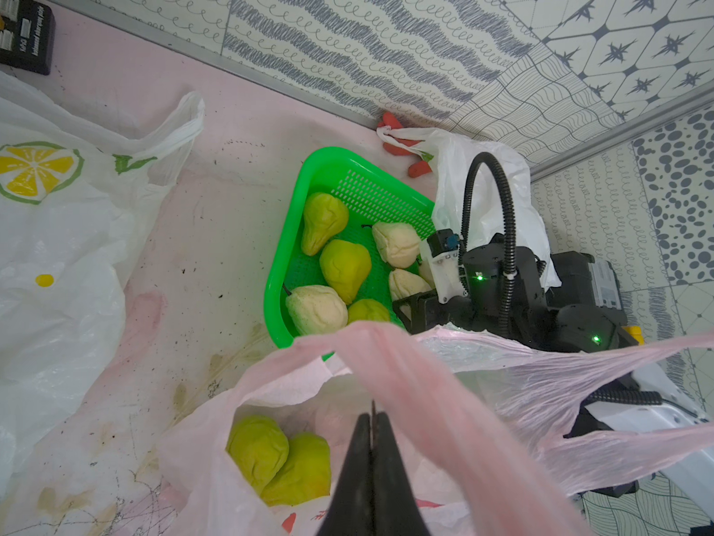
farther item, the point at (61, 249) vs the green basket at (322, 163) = The green basket at (322, 163).
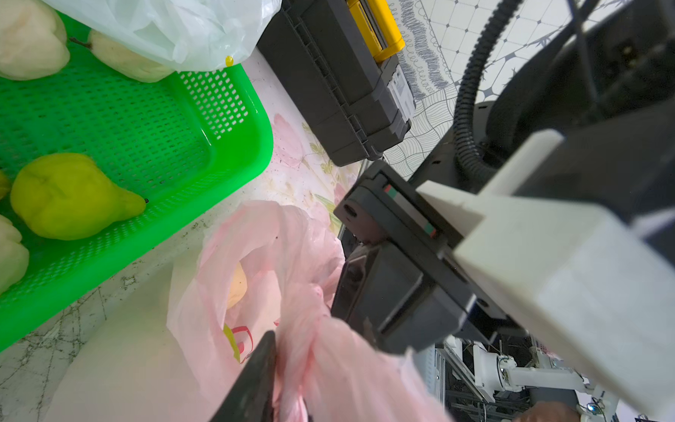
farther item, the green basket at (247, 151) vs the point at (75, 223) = The green basket at (247, 151).
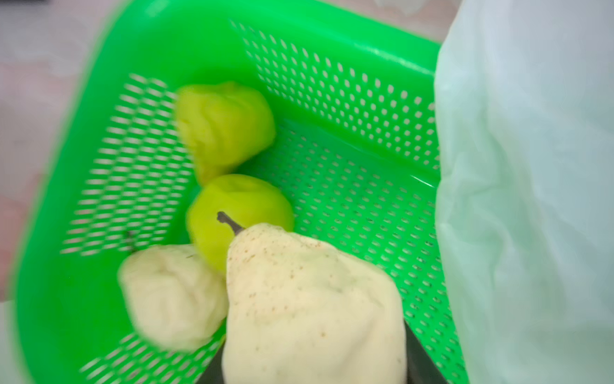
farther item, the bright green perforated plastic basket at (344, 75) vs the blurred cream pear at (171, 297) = The blurred cream pear.
